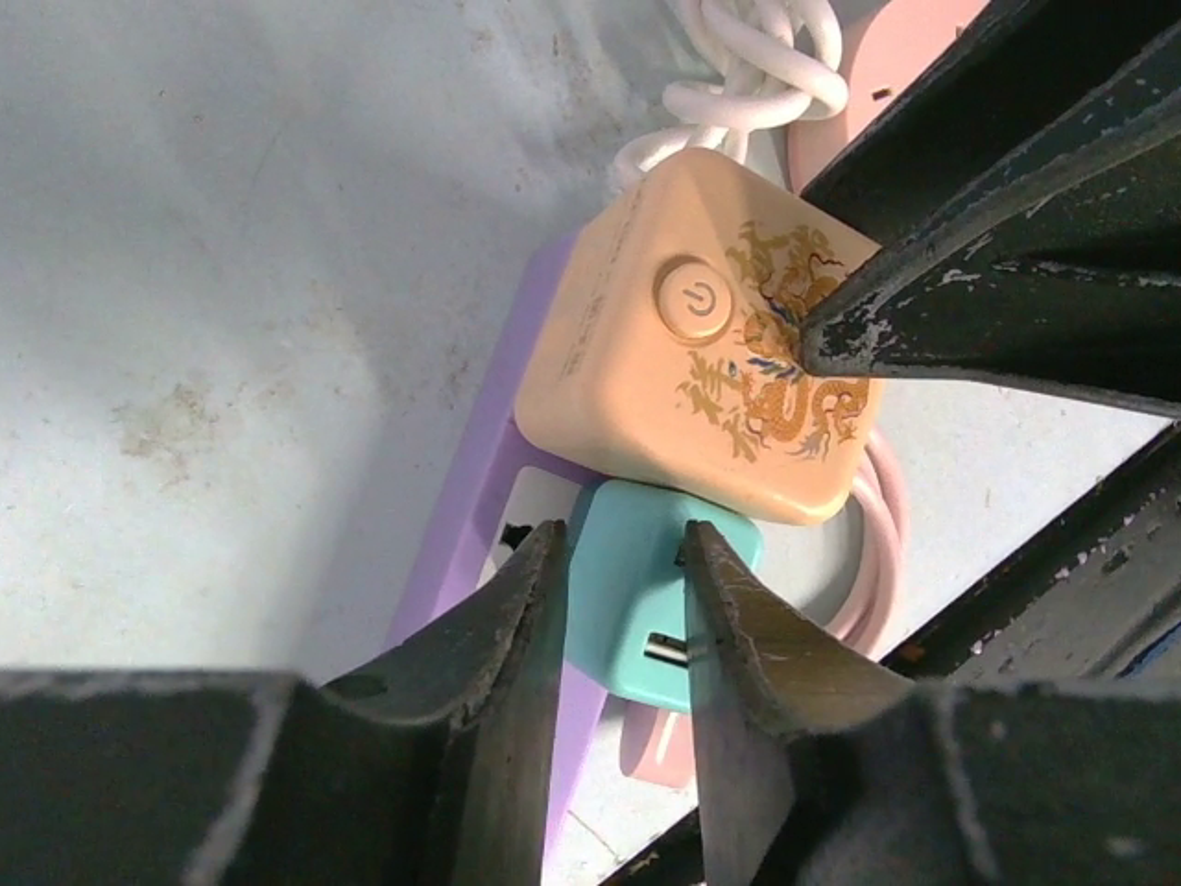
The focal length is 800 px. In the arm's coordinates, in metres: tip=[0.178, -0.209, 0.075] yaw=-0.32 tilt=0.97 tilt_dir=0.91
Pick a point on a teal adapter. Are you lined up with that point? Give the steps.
Teal adapter: pixel (628, 580)
Going straight down, the gripper lands at: (620, 538)
Offset right in the image ≈ 0.002 m
Offset up in the image ≈ -0.008 m
Image right, in the arm's axes = (cos(yaw), sin(yaw)) = (cos(-0.32), sin(-0.32)) = (0.949, -0.315)
Image up, in the arm's axes = (-sin(yaw), cos(yaw)) = (0.315, 0.949)
Move = offset right * image right + offset up * image up = 0.002 * (0.949, -0.315) + (-0.008) * (0.315, 0.949) = (-0.001, -0.008) m
New position = tip + move = (0.178, -0.209) + (-0.001, -0.008) = (0.177, -0.217) m
Length of the move = sqrt((-0.001)^2 + (-0.008)^2) = 0.008 m
Lined up (within 0.02 m)? 0.008 < 0.02, so yes
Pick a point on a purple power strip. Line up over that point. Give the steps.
Purple power strip: pixel (497, 453)
Going straight down, the gripper lands at: (620, 538)
Offset right in the image ≈ -0.012 m
Offset up in the image ≈ 0.016 m
Image right, in the arm's axes = (cos(yaw), sin(yaw)) = (cos(-0.32), sin(-0.32)) = (0.949, -0.315)
Image up, in the arm's axes = (-sin(yaw), cos(yaw)) = (0.315, 0.949)
Move = offset right * image right + offset up * image up = -0.012 * (0.949, -0.315) + 0.016 * (0.315, 0.949) = (-0.006, 0.019) m
New position = tip + move = (0.178, -0.209) + (-0.006, 0.019) = (0.172, -0.190) m
Length of the move = sqrt((-0.006)^2 + 0.019^2) = 0.01992 m
Lined up before the move (within 0.02 m)? 0.01992 < 0.02, so yes
